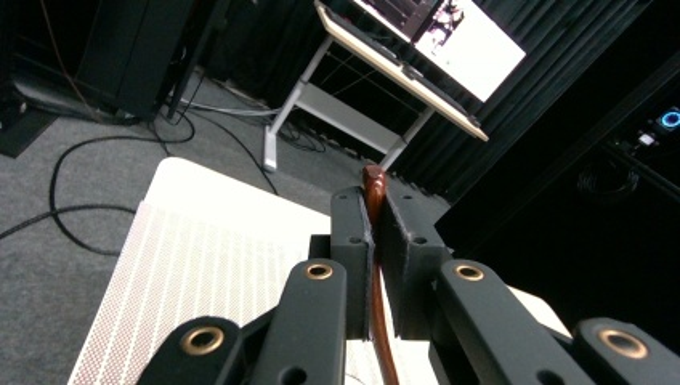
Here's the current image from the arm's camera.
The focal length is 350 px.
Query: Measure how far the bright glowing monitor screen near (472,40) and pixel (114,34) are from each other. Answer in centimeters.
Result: 170.0 cm
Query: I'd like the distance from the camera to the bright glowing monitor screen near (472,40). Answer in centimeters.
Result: 191.3 cm
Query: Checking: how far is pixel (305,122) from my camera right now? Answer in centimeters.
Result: 244.4 cm
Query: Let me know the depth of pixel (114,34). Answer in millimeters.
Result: 1218 mm
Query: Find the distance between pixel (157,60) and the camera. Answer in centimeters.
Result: 128.8 cm
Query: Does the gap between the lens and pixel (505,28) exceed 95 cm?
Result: yes
